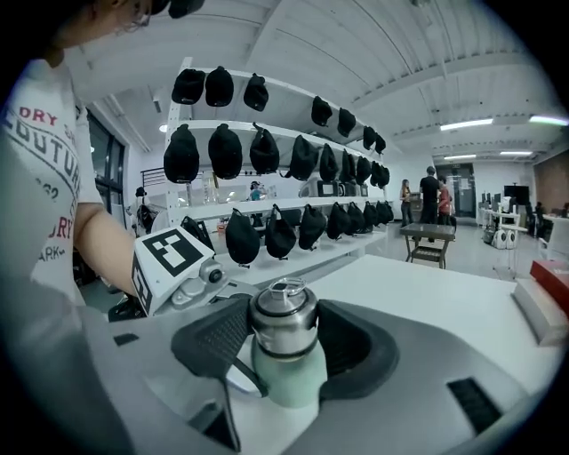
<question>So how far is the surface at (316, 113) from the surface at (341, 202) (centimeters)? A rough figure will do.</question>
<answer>about 67 centimeters</answer>
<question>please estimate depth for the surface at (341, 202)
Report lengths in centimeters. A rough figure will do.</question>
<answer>about 94 centimeters</answer>
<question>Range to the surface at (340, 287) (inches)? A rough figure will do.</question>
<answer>about 13 inches</answer>
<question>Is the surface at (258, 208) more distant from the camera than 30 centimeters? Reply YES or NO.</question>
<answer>YES</answer>
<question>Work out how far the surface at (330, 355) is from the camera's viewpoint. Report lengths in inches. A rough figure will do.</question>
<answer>about 3 inches</answer>
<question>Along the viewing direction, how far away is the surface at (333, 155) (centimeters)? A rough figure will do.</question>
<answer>about 81 centimeters</answer>
